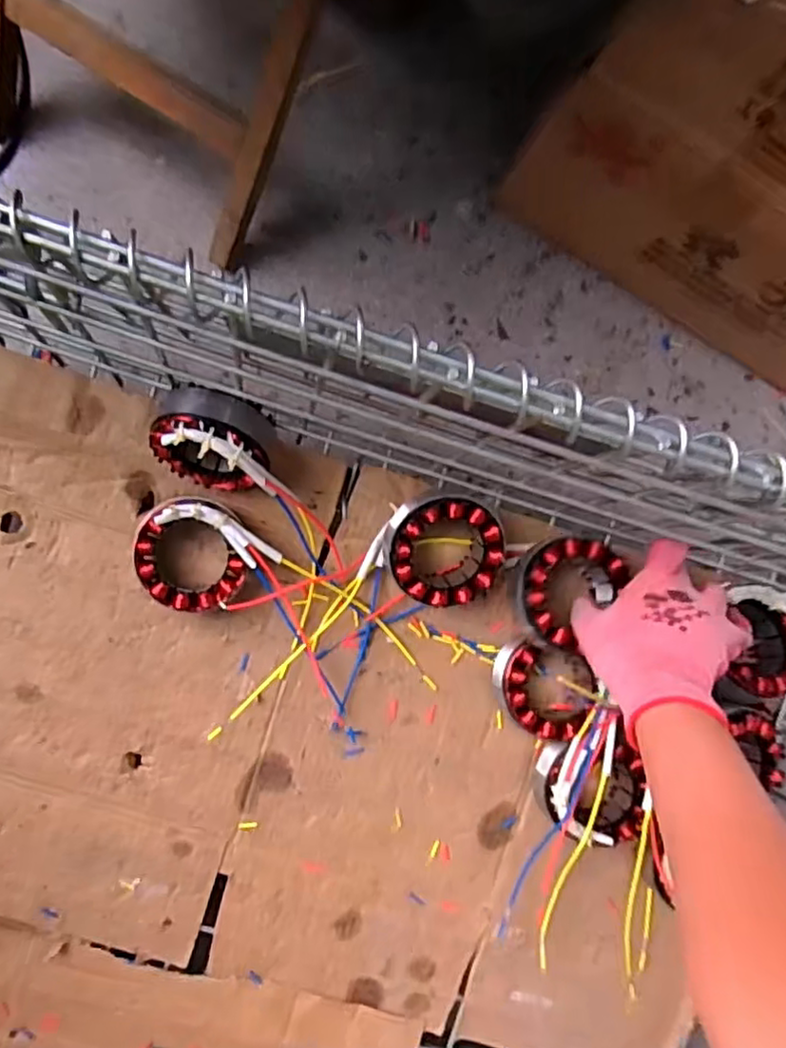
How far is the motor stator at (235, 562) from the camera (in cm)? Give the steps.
Edge pixels: (132, 554), (282, 555)
Real size ≈ 11.5 cm
Apparent size = √((282 - 132)² + (555 - 554)²) = 150 px
Focal length ≈ 660 px
Distance = focal length · real size / apparent size = 660 · 11.5 / 150 = 50.6 cm
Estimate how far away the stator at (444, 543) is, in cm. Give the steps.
Edge pixels: (386, 552), (506, 552)
Real size ≈ 9.1 cm
Apparent size = 506 - 386 = 120 px
Distance = focal length · real size / apparent size = 660 · 9.1 / 120 = 50.0 cm
